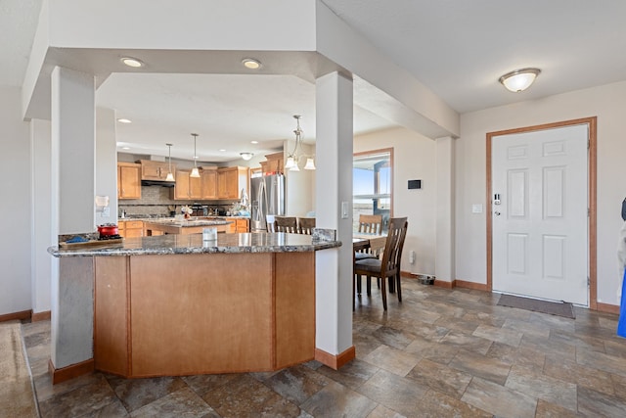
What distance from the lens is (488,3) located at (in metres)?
1.93

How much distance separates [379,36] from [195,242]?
2015mm

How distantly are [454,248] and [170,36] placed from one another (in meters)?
3.94

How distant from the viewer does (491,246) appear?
3887mm

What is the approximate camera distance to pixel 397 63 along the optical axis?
8.84 ft

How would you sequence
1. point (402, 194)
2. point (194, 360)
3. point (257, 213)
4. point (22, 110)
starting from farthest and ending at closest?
point (257, 213)
point (402, 194)
point (22, 110)
point (194, 360)

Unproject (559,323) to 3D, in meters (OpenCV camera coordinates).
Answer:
(2.31, 1.07, 2.86)

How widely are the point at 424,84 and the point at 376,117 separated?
1.05 m

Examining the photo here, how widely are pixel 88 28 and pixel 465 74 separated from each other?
118 inches

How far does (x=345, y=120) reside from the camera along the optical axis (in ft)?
7.05

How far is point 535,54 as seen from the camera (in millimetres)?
2537

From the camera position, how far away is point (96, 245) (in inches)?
78.0

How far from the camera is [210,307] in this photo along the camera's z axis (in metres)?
2.04

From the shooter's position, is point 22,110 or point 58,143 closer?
point 58,143

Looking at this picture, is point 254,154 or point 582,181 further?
point 254,154

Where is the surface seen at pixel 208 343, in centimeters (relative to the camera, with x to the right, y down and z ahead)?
(-69, 89, 204)

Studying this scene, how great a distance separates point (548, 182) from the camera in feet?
11.4

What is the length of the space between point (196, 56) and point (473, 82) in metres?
2.69

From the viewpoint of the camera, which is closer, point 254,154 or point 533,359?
point 533,359

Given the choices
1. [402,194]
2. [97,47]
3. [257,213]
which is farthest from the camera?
[257,213]

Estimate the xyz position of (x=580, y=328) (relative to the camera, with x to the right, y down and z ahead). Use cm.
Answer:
(240, 107, 275)

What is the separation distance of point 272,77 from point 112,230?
6.19 ft

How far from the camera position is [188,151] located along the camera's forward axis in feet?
21.7
